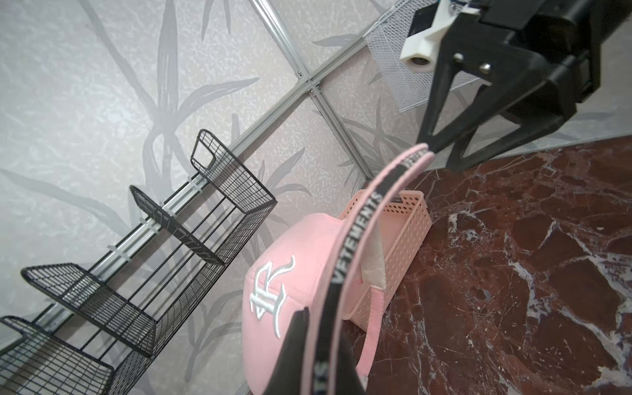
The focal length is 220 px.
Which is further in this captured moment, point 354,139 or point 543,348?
point 354,139

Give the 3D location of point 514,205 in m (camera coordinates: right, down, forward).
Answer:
(0.382, 0.016, 0.425)

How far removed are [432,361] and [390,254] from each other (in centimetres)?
15.9

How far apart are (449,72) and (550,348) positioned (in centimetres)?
34.2

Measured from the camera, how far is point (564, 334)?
10.80 inches

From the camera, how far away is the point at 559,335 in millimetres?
276

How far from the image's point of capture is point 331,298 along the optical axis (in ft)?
0.240

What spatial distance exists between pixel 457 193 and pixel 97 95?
0.783 metres

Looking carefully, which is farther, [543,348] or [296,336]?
[543,348]

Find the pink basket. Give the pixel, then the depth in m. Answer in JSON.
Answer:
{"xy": [407, 232], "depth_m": 0.451}

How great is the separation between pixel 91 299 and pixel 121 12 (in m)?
0.526

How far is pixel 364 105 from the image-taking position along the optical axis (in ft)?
2.300

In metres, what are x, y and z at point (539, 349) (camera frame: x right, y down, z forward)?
(0.283, 0.180, 0.278)

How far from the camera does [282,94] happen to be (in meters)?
0.684

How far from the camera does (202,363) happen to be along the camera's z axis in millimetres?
485

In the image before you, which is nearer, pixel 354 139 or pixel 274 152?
pixel 274 152

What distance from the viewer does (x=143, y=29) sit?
0.478 meters

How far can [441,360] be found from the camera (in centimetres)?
33.0
